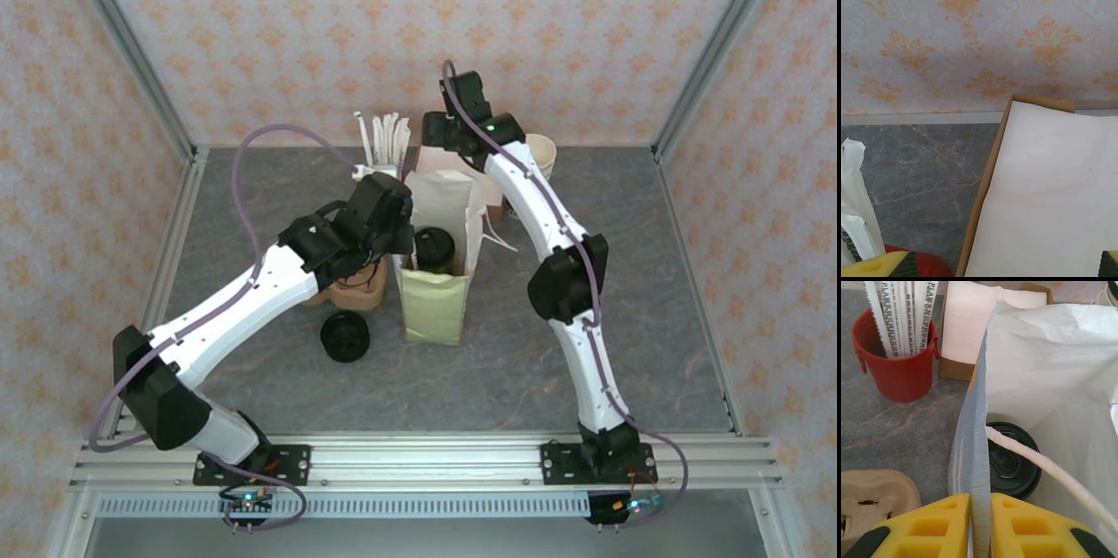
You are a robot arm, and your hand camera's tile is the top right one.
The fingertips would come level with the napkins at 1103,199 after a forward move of 5.9 in.
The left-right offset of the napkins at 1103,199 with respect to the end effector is 3.3 in right.
